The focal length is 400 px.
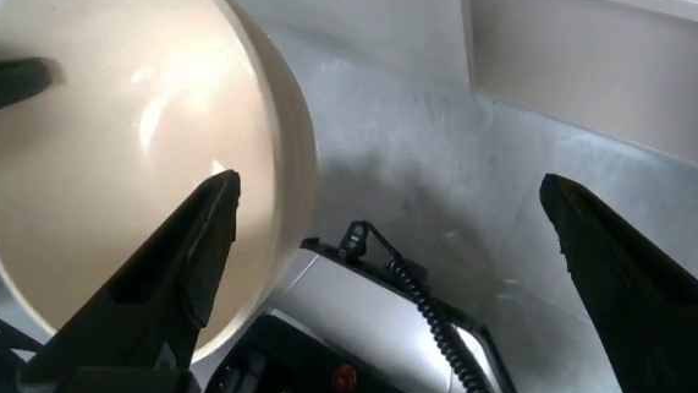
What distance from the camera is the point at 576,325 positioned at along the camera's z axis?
0.586 meters

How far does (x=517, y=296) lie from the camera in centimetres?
61.5

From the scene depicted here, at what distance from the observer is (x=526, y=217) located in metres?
0.609

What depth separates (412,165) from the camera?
2.188ft

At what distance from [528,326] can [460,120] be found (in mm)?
337

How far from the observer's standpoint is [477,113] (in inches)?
24.72

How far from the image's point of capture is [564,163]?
0.590 metres

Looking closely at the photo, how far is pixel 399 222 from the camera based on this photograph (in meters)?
0.677

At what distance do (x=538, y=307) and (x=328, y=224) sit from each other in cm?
36.7

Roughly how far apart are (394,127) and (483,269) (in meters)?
0.273

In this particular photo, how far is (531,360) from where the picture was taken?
2.009ft

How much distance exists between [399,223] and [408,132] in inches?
6.00

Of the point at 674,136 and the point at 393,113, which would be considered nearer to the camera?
the point at 674,136

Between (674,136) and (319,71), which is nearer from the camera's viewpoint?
(674,136)

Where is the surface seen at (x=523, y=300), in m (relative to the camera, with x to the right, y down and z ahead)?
(0.270, 0.161, 0.612)

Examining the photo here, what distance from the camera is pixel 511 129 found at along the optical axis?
2.009 ft

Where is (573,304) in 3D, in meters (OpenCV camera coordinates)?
(0.336, 0.161, 0.588)

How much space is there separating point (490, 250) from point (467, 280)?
0.062 meters

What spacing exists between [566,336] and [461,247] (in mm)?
200

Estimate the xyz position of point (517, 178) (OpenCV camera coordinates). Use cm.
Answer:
(26.1, -2.8, 61.3)
